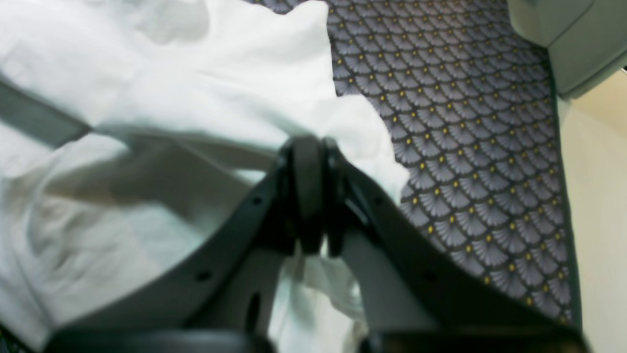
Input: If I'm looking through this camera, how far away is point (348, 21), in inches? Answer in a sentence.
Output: The distance from the camera to point (348, 21) is 13.6 inches.
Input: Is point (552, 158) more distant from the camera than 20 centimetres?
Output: yes
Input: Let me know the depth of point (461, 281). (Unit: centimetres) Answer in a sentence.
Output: The depth of point (461, 281) is 5.7 centimetres.
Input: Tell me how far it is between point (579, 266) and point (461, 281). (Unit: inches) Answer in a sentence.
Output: From point (579, 266) to point (461, 281) it is 12.6 inches.
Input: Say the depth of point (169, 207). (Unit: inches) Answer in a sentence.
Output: The camera sees point (169, 207) at a depth of 7.1 inches.
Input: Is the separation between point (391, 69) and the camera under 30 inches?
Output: yes
